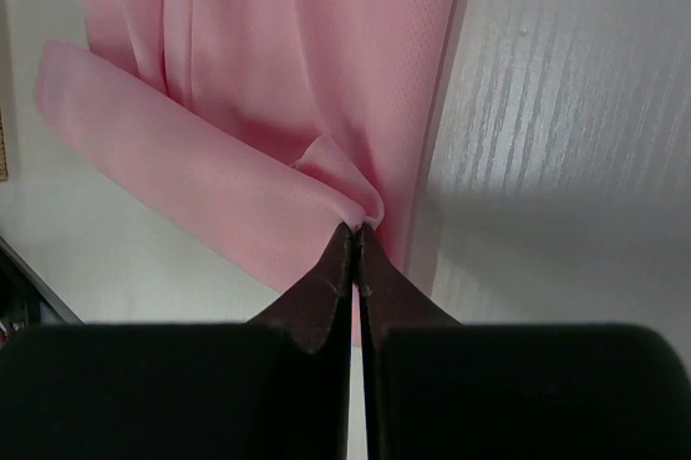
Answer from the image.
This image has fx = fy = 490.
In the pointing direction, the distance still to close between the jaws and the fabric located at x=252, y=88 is 74 mm.
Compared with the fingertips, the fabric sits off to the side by 42 mm to the left.
